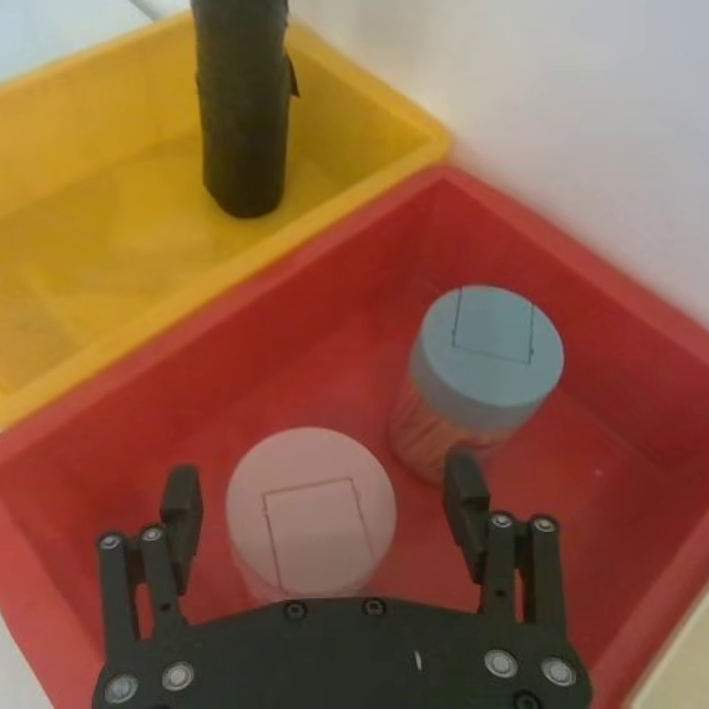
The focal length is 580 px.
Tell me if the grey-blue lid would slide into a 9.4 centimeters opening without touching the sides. Yes
